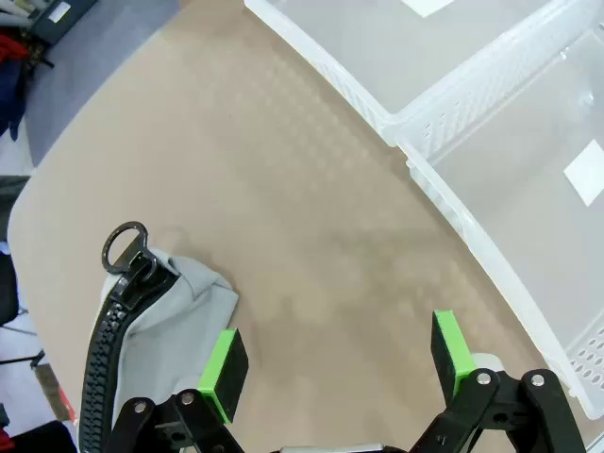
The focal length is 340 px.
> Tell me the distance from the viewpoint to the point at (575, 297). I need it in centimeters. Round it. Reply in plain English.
The point at (575, 297) lies at roughly 20 centimeters from the camera.
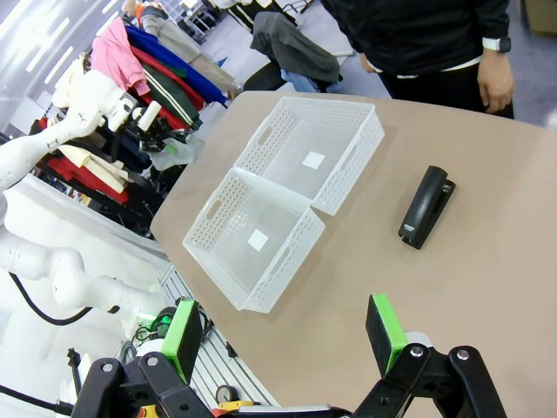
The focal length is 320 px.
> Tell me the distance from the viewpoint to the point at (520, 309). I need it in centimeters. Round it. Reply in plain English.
The point at (520, 309) lies at roughly 30 centimeters from the camera.
